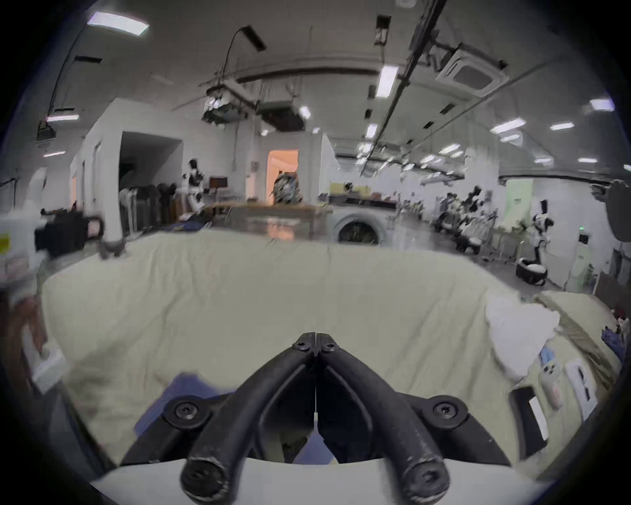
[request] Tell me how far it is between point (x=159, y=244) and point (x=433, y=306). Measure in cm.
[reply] About 118.6cm.
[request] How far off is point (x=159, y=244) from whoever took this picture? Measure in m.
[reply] About 0.737m.
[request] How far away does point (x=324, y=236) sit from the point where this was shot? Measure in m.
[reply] About 1.596m.
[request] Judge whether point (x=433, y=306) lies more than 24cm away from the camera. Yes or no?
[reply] Yes.
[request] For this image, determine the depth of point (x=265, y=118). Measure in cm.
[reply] About 461.4cm.
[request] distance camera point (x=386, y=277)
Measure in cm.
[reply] About 62.5cm.
